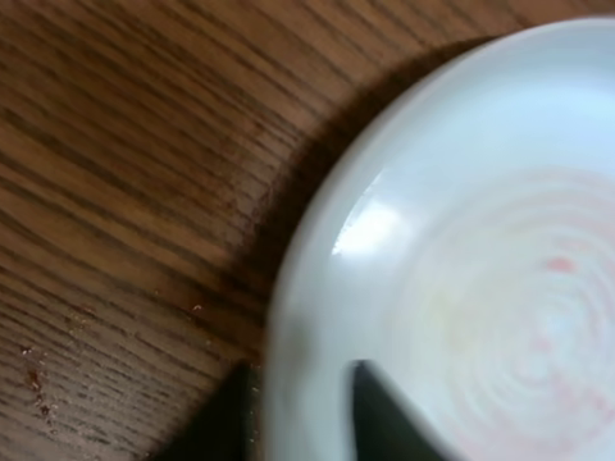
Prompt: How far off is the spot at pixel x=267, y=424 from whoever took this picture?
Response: Its depth is about 121 millimeters.

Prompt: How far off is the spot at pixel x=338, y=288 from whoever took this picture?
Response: Its depth is about 115 millimeters.

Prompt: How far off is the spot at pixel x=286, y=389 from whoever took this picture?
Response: Its depth is about 119 millimeters.

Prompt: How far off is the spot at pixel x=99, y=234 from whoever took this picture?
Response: Its depth is about 111 millimeters.

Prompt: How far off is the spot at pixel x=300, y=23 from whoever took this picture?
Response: Its depth is about 115 millimeters.

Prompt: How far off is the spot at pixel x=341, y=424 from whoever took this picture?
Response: Its depth is about 127 millimeters.

